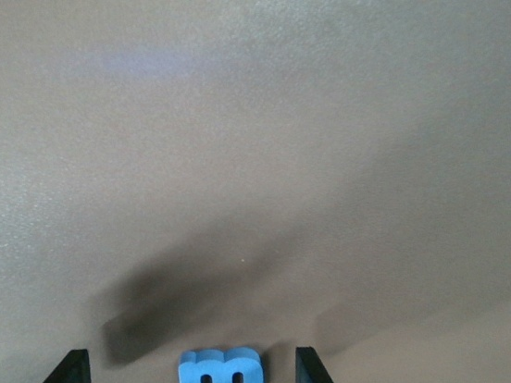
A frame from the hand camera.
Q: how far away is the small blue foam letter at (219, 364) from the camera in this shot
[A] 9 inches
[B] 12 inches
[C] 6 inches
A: [C] 6 inches
